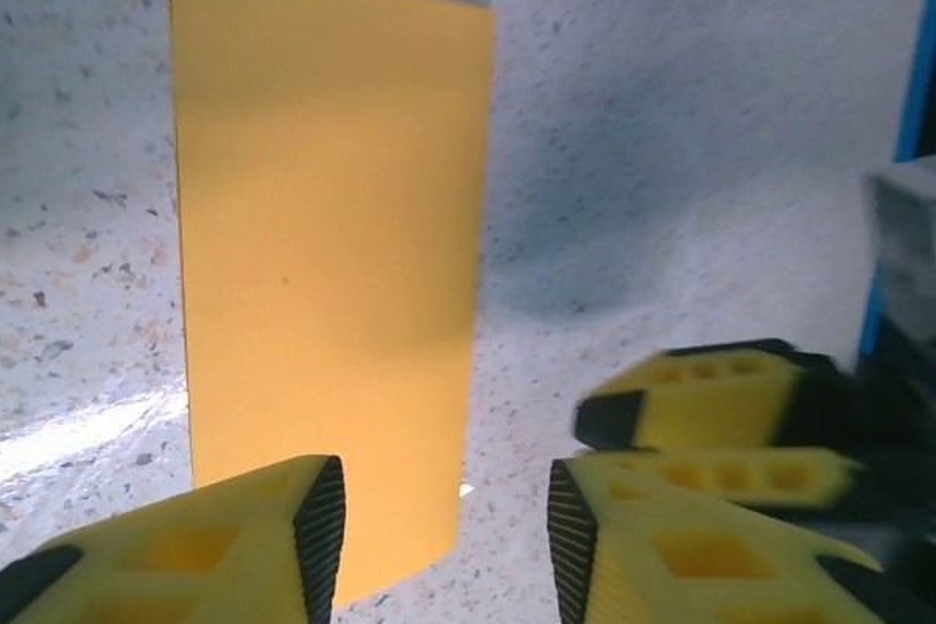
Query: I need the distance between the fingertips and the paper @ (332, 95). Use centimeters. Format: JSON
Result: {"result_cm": 10.8}
